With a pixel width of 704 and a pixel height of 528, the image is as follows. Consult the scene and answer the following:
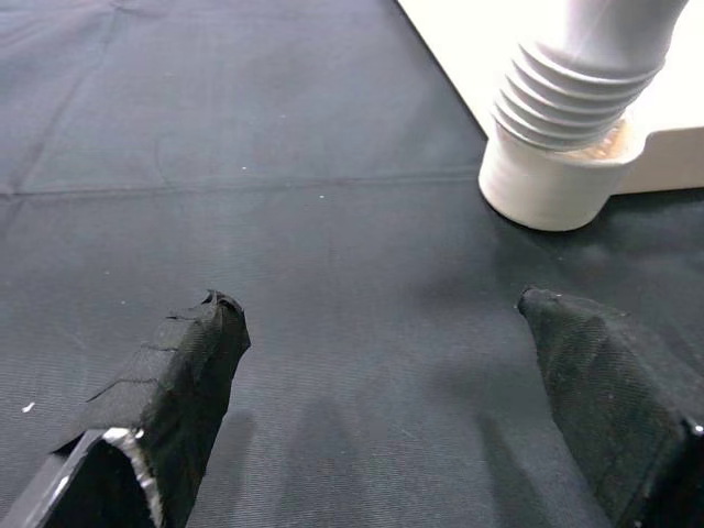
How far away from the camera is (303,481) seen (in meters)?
0.125

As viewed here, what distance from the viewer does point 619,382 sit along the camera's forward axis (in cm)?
7.1

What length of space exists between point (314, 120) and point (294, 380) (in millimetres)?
145

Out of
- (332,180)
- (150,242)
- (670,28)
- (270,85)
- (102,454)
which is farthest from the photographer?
(270,85)

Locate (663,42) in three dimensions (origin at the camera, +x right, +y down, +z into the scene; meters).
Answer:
(0.090, -0.065, 0.129)

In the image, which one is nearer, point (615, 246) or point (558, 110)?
point (558, 110)

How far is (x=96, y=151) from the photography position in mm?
213

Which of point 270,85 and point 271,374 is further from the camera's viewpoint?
point 270,85

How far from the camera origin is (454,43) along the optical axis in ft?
0.893

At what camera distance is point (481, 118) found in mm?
235

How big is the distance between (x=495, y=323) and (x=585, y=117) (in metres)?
0.075

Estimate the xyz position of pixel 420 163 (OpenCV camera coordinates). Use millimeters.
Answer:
(31, -49, 215)

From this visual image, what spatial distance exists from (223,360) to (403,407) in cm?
6.9

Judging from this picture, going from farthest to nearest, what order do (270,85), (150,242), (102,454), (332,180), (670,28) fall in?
(270,85), (332,180), (150,242), (670,28), (102,454)

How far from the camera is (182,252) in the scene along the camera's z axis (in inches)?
6.90

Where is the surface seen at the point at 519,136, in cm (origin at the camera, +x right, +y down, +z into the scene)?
(6.0, -4.7, 16.4)

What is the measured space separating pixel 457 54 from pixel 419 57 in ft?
0.101

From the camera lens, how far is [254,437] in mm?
134

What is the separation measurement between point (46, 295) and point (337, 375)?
0.360ft

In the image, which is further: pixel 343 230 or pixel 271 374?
pixel 343 230

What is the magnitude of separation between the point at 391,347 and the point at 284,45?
0.747 ft

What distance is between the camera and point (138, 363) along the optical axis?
0.223 feet

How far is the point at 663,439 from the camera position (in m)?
0.061
